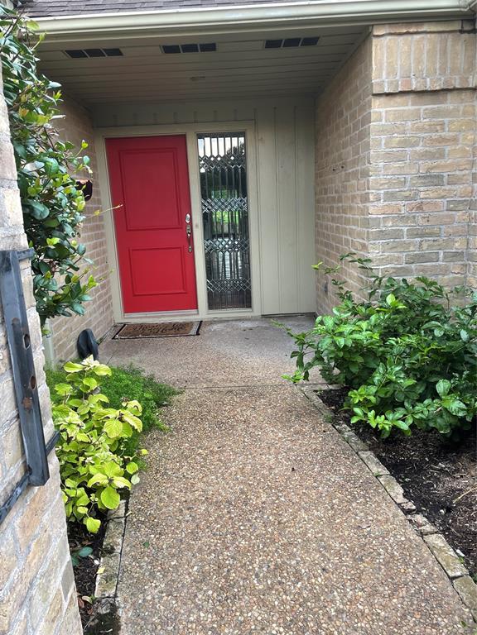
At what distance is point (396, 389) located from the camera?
260 cm

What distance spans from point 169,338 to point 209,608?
3541mm

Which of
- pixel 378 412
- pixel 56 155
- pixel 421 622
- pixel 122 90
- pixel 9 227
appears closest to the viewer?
pixel 9 227

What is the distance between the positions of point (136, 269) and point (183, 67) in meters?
2.44

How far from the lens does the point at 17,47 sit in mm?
1828

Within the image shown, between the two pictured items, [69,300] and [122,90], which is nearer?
[69,300]

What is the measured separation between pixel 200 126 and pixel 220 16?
6.86 feet

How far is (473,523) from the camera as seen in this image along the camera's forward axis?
207 centimetres

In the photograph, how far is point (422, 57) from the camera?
10.7 ft

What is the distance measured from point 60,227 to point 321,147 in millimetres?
3674

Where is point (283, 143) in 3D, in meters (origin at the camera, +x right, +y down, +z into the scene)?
(0.52, -2.01, 5.32)

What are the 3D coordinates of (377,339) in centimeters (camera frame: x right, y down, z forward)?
(84, 13, 279)

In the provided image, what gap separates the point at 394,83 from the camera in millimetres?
3309

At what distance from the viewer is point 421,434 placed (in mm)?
2855

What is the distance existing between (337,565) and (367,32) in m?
3.42

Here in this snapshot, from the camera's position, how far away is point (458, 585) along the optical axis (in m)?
1.72

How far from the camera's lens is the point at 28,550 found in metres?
1.15

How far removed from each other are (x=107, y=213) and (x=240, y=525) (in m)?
4.27

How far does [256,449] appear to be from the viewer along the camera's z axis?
2721 mm

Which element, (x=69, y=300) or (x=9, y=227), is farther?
(x=69, y=300)

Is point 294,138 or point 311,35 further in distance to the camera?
point 294,138

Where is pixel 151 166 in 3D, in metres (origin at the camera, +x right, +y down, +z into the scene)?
(-1.01, -1.77, 5.39)

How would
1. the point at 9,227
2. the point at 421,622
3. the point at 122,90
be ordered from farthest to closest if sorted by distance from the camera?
the point at 122,90 > the point at 421,622 > the point at 9,227
